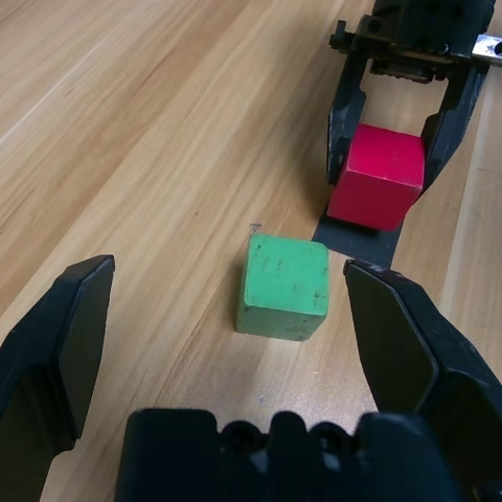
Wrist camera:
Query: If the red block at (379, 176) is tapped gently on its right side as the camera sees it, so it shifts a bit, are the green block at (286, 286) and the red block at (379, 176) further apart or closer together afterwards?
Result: closer together
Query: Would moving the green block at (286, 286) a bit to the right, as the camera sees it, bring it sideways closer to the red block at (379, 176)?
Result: yes
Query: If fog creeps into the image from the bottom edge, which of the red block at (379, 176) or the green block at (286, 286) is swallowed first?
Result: the green block
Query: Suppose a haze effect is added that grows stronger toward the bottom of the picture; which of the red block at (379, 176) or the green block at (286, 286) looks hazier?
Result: the green block
